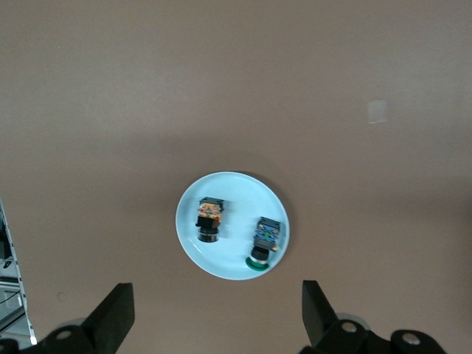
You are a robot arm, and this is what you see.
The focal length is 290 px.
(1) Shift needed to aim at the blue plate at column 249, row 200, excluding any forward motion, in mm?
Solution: 28 mm to the right / 4 mm up
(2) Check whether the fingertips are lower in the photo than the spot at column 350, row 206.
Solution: yep
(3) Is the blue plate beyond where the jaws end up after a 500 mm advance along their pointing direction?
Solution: nope
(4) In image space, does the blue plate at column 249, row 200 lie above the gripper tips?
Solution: yep
